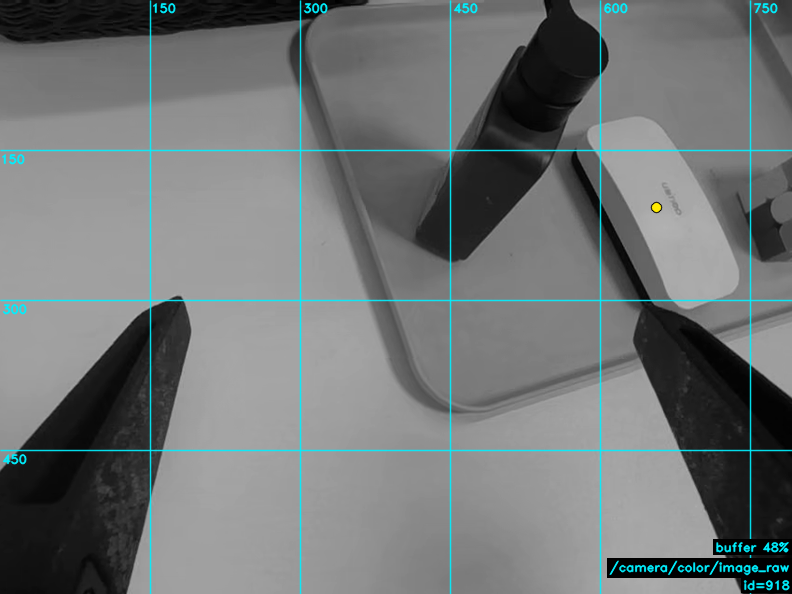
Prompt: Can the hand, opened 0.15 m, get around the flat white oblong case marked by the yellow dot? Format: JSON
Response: {"answer": true}

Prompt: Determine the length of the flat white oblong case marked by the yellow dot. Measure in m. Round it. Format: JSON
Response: {"answer_m": 0.13}

